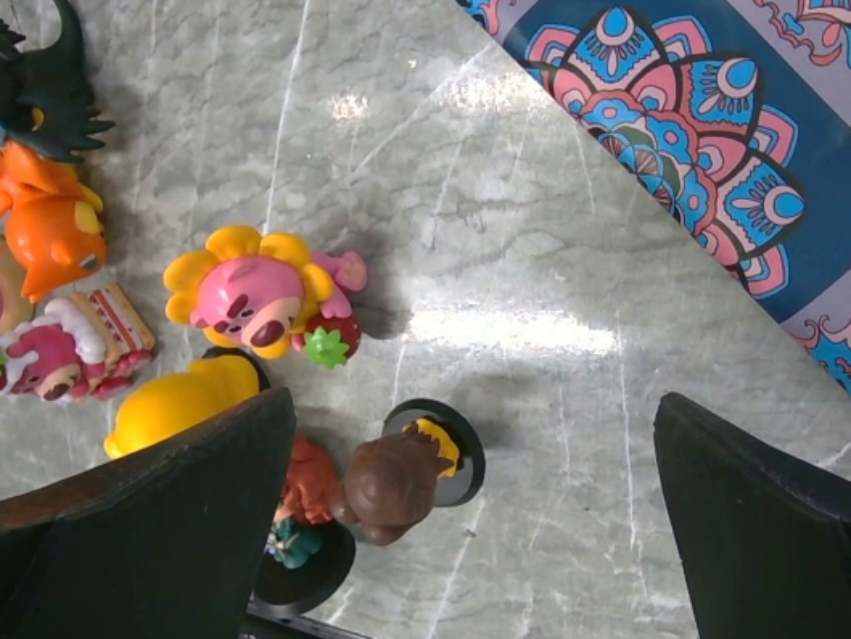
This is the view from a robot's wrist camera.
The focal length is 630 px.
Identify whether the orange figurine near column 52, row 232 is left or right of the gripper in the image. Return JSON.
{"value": "left"}

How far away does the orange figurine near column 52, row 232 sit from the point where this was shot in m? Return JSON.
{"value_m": 0.272}

